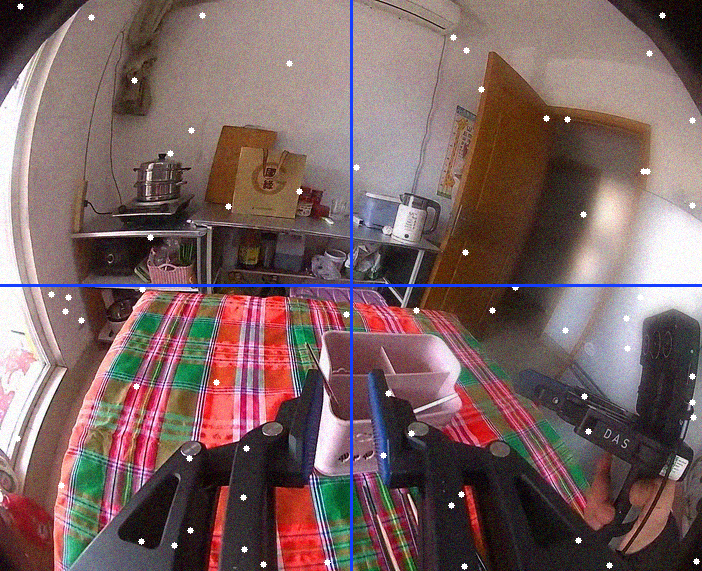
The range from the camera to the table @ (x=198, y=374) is 34.3 centimeters.
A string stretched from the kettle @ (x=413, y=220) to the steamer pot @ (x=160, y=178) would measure 119.1 centimeters.
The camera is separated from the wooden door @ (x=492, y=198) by 127.9 centimeters.
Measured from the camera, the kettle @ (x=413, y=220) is 119.9 centimeters away.
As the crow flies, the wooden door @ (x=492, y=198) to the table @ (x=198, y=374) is 156.7 centimeters.
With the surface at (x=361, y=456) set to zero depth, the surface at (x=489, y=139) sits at 80.3 centimeters.
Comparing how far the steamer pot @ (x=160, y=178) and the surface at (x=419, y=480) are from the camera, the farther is the steamer pot @ (x=160, y=178).
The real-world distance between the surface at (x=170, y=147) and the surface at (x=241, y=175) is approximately 57.3 centimeters.
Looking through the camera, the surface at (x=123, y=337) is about 34.1 centimeters away.
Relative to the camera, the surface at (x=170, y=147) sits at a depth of 104.1 centimeters.
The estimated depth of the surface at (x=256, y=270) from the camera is 141.3 centimeters.
